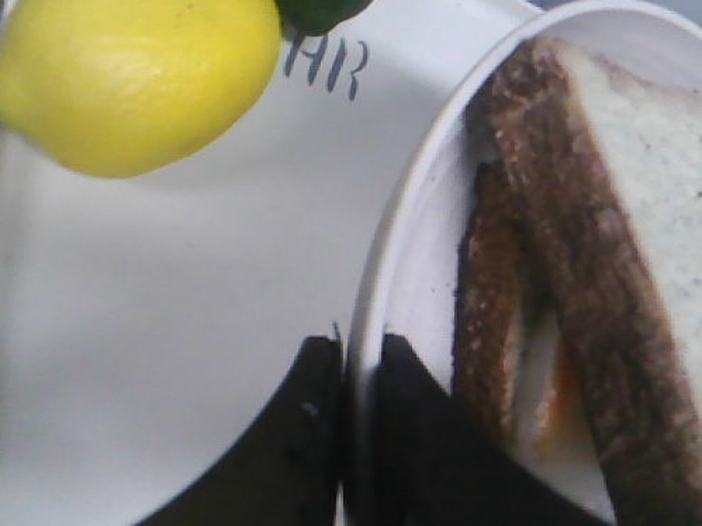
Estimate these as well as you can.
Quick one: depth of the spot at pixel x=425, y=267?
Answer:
15.3 cm
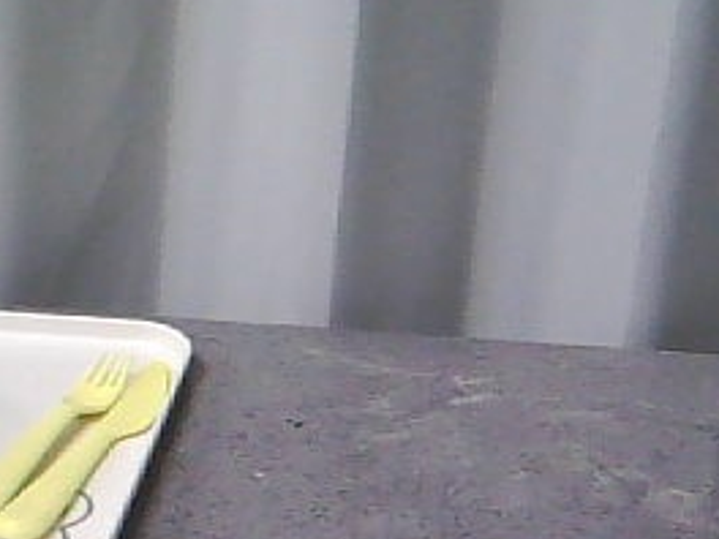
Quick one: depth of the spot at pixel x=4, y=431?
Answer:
60.7 cm
